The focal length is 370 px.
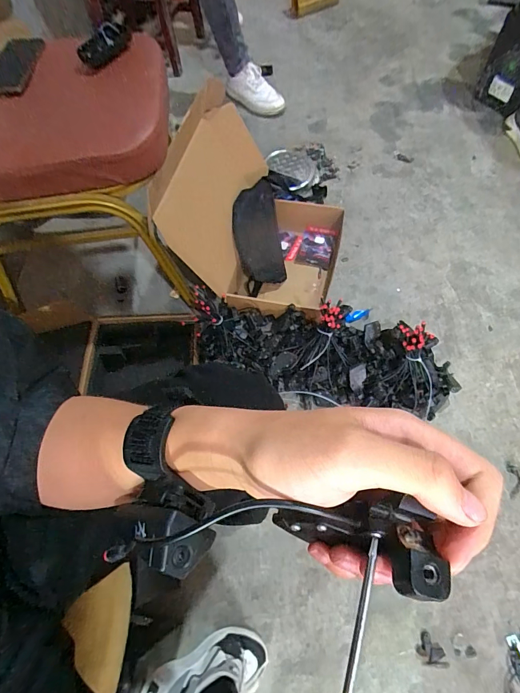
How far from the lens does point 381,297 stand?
1029mm

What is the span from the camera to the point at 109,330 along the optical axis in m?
0.94

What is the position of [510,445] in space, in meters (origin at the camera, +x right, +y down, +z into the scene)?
(0.566, 0.227, 0.784)

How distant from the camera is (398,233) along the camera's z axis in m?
1.07

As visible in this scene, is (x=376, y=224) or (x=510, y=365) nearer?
(x=510, y=365)

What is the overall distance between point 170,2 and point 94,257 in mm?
631

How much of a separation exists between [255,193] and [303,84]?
1.279 ft

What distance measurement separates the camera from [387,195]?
1109 mm

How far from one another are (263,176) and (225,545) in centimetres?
93.1

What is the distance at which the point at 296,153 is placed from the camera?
114.6 cm

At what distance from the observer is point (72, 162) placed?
2.086 feet

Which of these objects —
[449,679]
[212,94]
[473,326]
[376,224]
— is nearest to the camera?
[449,679]

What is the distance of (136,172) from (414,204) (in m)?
0.78

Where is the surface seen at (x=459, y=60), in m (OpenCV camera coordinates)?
(0.542, -0.763, 1.040)

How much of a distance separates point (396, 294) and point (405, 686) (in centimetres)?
87.9

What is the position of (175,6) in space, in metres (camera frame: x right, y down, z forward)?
(-0.199, -0.811, 0.973)

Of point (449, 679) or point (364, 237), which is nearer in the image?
point (449, 679)

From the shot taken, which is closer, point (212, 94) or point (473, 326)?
point (212, 94)

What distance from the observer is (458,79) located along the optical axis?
1.04m

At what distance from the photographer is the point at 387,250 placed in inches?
42.21

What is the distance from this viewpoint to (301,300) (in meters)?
1.08

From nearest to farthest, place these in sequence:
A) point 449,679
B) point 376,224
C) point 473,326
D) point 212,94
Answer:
point 449,679
point 212,94
point 473,326
point 376,224

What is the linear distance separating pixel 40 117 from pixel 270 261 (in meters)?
0.59
